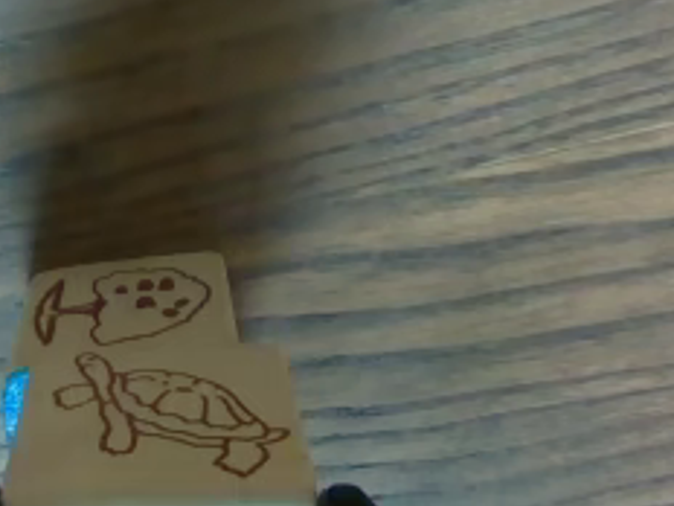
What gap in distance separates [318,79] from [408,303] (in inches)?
1.55

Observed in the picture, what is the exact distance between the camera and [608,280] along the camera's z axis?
158 millimetres

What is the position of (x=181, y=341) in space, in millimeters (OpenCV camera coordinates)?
(-20, 11, 122)

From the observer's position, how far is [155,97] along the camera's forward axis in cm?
13.3

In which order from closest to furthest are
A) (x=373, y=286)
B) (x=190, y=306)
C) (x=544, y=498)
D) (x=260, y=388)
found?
(x=260, y=388) → (x=190, y=306) → (x=373, y=286) → (x=544, y=498)

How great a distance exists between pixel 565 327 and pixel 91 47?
8.7 cm

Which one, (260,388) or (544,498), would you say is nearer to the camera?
(260,388)

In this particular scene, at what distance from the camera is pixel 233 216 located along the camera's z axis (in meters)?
0.142

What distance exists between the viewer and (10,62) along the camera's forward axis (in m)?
0.127

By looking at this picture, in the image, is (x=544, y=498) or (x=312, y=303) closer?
(x=312, y=303)

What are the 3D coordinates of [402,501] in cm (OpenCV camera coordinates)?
(1.0, 4.2, 16.8)

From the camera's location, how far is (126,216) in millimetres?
139

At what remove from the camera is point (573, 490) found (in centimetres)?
17.3

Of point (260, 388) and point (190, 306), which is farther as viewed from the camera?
point (190, 306)

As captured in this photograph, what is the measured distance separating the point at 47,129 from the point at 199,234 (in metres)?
0.028

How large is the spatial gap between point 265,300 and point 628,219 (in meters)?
0.058

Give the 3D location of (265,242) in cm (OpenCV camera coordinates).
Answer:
(-1.1, -0.2, 14.5)

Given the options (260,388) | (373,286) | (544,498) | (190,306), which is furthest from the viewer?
(544,498)

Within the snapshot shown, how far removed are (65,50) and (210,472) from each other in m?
0.066

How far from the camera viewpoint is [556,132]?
14.7 centimetres

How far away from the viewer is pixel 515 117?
0.475ft

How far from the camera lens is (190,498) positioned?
88mm

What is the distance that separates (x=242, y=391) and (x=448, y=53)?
0.060 meters
